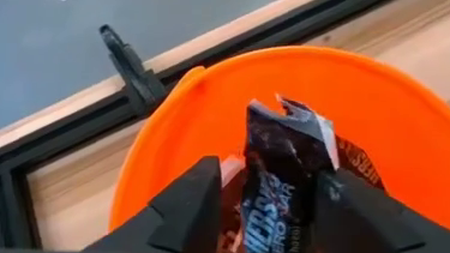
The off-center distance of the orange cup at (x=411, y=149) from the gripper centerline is 65 mm to the right.
